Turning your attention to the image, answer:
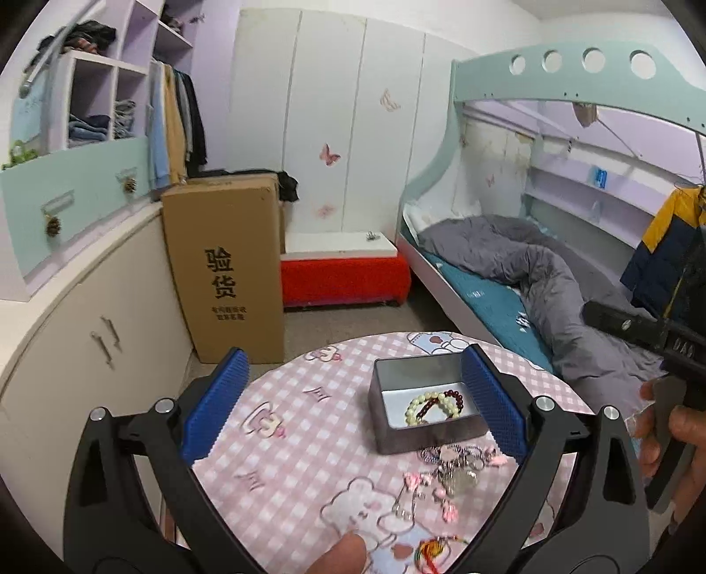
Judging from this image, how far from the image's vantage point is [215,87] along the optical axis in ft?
3.56

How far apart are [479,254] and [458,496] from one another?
125.8 centimetres

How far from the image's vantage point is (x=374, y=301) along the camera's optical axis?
175.7 cm

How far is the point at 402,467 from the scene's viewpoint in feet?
0.78

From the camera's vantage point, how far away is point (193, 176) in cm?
115.5

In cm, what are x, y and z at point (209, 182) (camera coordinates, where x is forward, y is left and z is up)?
(96.0, 59.5, 36.8)

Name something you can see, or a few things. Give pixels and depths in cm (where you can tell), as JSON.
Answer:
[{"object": "dark red bead bracelet", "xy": [455, 393]}, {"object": "tall cardboard box", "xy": [225, 265], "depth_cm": 96.3}, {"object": "pale bead bracelet", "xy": [419, 404]}, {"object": "grey duvet", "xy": [552, 283], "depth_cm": 88.3}, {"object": "red bench", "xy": [344, 274], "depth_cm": 150.4}, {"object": "round pink checked table", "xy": [287, 468], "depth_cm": 22.5}]

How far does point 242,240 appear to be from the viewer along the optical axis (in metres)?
0.93

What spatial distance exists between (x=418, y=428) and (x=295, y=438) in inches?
5.45

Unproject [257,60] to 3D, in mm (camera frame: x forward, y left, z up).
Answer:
(1129, 554, 1208)

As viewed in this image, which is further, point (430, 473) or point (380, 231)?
point (380, 231)

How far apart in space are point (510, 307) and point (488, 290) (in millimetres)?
139

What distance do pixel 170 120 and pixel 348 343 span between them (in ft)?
3.71

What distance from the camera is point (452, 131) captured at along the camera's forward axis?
5.127 feet

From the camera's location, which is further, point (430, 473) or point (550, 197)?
point (550, 197)

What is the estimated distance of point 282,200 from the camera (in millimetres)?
1350

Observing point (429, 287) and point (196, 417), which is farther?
point (429, 287)

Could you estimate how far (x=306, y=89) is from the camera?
1.29m
